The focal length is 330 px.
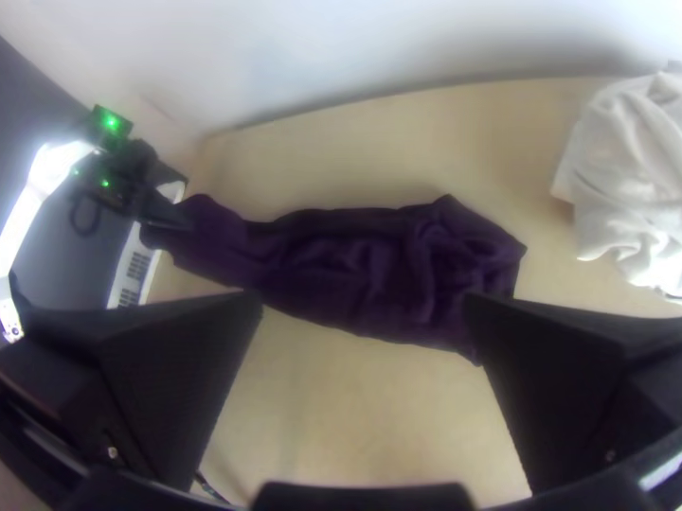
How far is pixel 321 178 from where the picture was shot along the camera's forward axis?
0.541 m

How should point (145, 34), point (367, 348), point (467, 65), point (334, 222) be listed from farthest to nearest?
point (145, 34), point (467, 65), point (334, 222), point (367, 348)

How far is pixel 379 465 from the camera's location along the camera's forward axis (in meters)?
0.325

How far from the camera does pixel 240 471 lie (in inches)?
16.56

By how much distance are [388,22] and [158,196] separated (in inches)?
19.22

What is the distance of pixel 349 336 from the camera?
0.409 meters

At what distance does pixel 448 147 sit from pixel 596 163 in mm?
242

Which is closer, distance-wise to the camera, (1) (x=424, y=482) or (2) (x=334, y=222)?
(1) (x=424, y=482)

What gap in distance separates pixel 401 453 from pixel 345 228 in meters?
0.298

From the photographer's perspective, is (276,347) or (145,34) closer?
(276,347)

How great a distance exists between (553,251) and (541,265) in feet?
0.071

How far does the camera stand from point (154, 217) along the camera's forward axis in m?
0.361

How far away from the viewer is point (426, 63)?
1.810ft

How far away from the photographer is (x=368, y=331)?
14.83 inches

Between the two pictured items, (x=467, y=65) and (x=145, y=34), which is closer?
(x=467, y=65)

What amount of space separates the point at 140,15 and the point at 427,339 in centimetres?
94.2

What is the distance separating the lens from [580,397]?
1.92 inches

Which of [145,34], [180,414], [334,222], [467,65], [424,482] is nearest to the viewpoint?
[180,414]

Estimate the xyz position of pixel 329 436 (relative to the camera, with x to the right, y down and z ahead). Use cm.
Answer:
(-1.9, 23.4, 37.2)

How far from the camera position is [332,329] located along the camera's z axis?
0.425 meters

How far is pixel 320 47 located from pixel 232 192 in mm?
369

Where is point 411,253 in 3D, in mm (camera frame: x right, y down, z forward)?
(78, -2, 358)

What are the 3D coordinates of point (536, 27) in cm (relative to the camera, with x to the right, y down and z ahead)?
(33.1, -38.0, 37.6)
